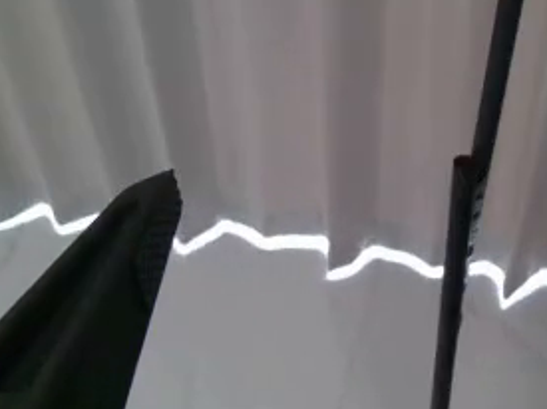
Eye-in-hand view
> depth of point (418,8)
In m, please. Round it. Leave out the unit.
1.17
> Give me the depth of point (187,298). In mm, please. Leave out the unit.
1498
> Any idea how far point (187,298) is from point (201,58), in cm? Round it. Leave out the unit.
53
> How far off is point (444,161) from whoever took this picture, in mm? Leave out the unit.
1364
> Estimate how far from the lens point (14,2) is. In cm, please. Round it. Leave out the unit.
139
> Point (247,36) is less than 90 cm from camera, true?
no
